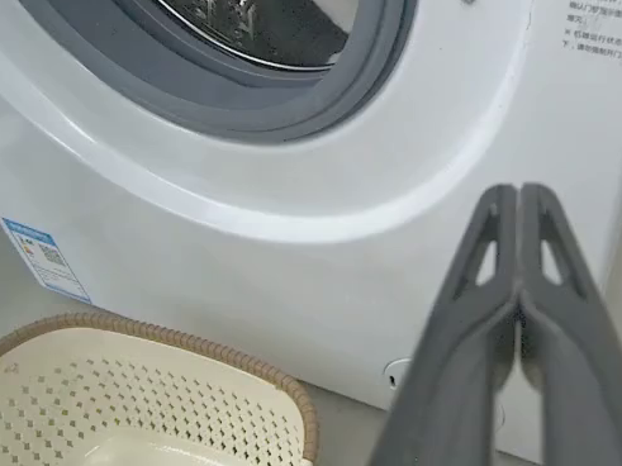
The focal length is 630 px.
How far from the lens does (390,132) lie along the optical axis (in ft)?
1.30

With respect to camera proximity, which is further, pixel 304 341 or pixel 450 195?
pixel 304 341

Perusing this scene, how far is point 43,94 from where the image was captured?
22.68 inches

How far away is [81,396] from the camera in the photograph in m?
0.66

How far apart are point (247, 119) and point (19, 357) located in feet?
0.98

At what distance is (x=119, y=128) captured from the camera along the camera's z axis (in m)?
0.56

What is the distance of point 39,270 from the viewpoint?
788 mm

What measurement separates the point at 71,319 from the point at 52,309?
24.8 centimetres

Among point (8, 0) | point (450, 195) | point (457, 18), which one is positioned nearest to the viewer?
point (457, 18)

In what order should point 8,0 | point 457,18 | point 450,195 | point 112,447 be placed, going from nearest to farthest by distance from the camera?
1. point 457,18
2. point 450,195
3. point 8,0
4. point 112,447

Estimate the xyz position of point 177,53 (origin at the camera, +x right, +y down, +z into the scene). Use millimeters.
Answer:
(-106, -148, 547)

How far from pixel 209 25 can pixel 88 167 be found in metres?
0.15

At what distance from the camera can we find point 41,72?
1.833 feet

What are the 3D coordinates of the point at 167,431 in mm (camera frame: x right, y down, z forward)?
(-126, 183, 664)

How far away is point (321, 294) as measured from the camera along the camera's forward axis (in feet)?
1.74

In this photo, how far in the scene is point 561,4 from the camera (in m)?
0.26

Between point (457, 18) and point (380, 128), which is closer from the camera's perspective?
point (457, 18)

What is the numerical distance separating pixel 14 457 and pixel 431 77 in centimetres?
50.3

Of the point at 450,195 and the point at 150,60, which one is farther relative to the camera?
the point at 150,60

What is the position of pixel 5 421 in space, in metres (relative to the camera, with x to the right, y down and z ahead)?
(-0.243, 0.153, 0.621)

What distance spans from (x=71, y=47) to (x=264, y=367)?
0.28 meters

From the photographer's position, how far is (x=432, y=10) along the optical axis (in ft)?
1.06

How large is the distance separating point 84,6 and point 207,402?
1.111 ft
